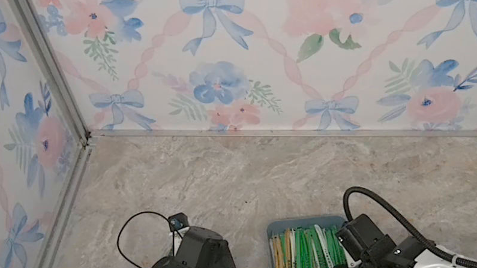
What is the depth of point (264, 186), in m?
1.131
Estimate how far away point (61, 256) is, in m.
1.000
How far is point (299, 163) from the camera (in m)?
1.174
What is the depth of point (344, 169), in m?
1.162
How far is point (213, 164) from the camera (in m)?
1.172
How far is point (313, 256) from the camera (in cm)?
98.1
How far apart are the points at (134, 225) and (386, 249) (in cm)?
60.5
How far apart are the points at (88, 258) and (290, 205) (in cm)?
47.6
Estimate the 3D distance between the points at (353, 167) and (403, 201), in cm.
15.4
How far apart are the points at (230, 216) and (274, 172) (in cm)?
17.5
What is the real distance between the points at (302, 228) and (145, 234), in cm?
36.1
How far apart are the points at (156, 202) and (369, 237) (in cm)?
57.7
